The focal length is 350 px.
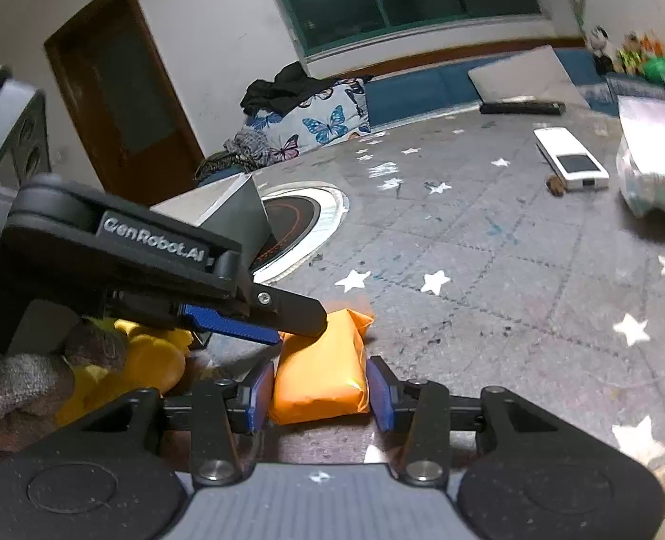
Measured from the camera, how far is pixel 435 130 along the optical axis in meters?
0.543

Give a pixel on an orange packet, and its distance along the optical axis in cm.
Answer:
[320, 369], 13.6 cm

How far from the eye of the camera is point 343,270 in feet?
0.876

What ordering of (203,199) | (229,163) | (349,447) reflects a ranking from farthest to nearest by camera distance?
(229,163), (203,199), (349,447)

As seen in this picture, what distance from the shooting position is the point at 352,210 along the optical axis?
0.358 meters

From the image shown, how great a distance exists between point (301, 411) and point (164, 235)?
0.272 feet

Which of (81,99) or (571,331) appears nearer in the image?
(571,331)

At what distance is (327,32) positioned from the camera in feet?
7.360

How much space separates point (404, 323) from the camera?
19.7 cm

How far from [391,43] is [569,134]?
7.657 feet

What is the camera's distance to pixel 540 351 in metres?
0.147

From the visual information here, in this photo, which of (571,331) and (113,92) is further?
(113,92)

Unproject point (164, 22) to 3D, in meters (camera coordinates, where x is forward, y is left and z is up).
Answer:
(1.633, 1.031, 1.568)

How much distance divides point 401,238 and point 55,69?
9.427ft

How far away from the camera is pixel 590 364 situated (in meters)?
0.128

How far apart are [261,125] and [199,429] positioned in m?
1.820

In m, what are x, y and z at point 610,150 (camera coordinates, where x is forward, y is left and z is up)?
(0.298, -0.323, 0.141)

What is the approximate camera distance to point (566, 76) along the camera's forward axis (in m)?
1.459
